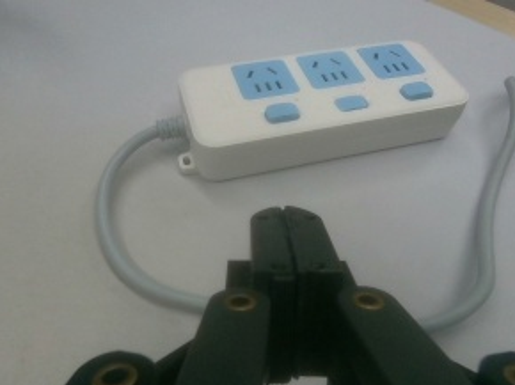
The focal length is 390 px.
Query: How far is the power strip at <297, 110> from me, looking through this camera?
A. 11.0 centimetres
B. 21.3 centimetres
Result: B
